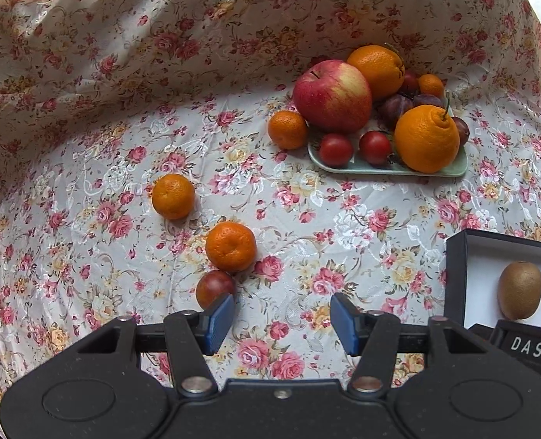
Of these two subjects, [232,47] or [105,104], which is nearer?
[232,47]

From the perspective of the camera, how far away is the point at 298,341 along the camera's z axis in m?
0.233

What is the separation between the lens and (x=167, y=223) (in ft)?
0.917

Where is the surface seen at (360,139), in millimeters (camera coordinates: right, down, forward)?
(91, -82, 277)

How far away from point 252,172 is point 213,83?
0.480 ft

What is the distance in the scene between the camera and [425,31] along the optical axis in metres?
0.258

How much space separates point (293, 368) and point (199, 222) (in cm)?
16.2

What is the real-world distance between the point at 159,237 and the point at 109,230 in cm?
6.5

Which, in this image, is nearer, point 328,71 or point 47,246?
point 328,71

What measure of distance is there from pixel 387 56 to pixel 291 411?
319 mm

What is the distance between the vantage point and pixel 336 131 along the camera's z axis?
0.888 ft

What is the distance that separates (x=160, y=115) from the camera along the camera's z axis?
0.329 m

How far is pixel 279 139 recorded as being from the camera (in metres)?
0.281

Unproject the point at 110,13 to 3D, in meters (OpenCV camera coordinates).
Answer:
(-0.193, -0.246, 0.238)

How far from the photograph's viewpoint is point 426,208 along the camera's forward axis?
266 mm

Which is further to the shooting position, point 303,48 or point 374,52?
point 303,48

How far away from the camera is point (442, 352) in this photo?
0.066m

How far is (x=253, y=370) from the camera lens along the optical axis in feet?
0.743

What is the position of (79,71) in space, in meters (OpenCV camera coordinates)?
(-0.251, -0.194, 0.279)

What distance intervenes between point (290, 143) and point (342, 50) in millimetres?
144

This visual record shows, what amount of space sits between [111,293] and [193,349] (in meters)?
0.233
